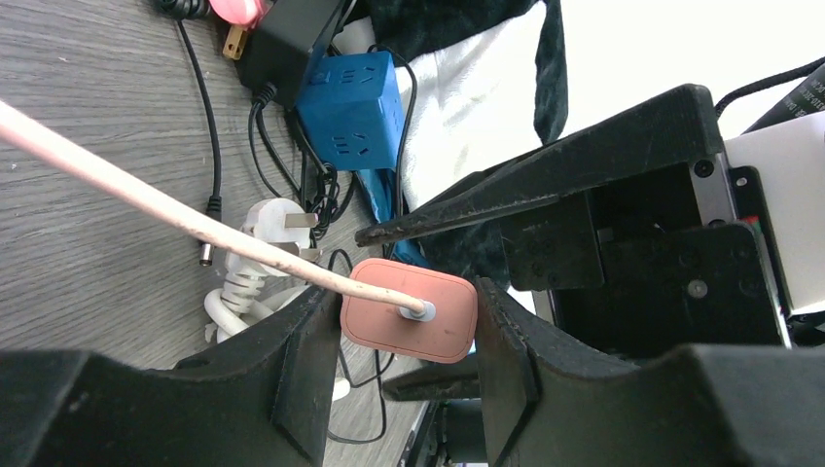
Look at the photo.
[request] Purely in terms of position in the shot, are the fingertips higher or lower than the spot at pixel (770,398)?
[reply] Higher
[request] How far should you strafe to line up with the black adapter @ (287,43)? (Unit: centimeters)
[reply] 6.2 cm to the left
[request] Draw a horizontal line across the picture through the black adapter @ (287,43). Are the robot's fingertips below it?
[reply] Yes
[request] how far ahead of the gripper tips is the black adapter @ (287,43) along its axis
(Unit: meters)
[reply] Approx. 0.132 m
